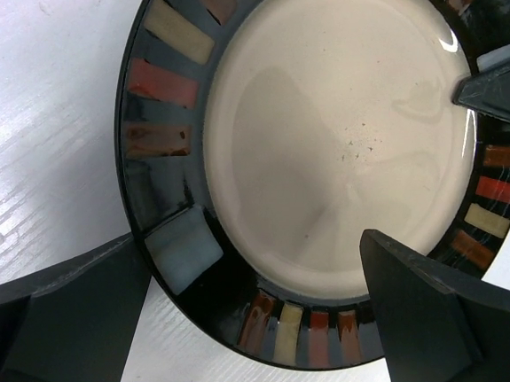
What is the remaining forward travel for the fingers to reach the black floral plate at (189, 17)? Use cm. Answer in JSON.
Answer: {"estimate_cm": 4.3}
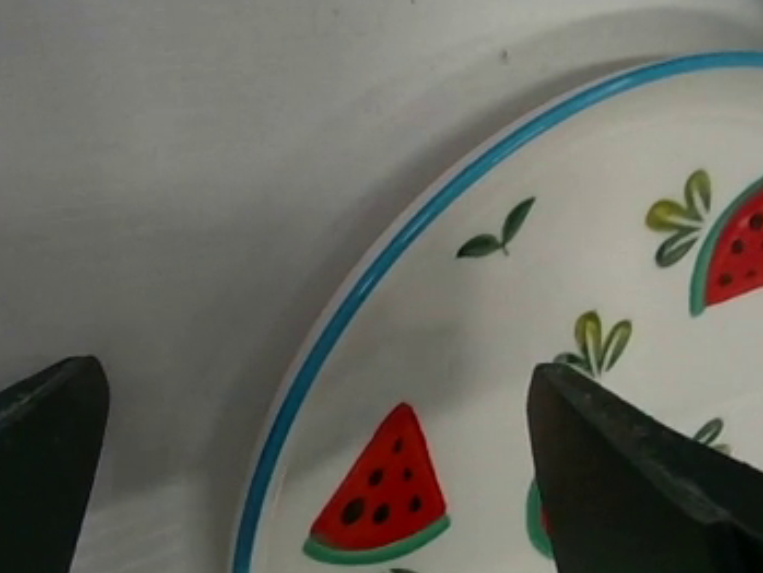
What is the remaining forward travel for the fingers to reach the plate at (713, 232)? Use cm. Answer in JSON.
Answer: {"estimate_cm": 5.5}
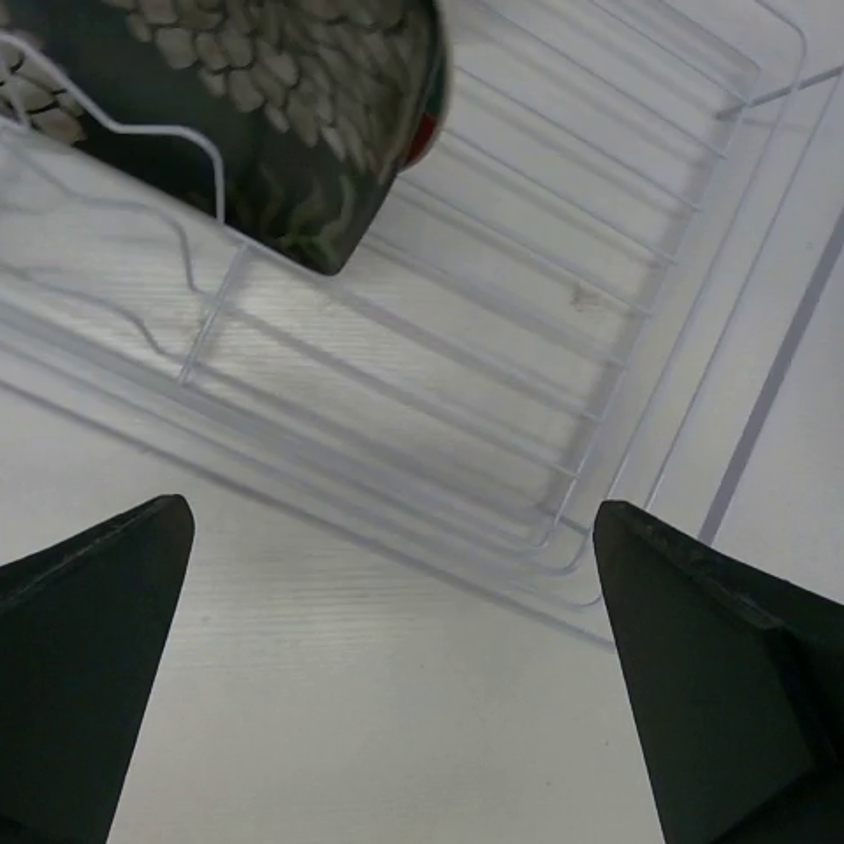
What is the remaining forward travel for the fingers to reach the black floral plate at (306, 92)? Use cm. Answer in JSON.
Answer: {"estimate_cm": 12.9}
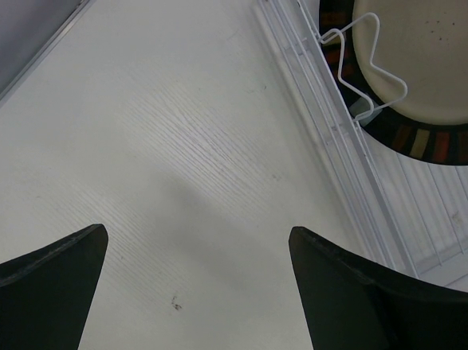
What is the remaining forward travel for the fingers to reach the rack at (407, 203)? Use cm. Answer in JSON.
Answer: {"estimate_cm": 15.0}
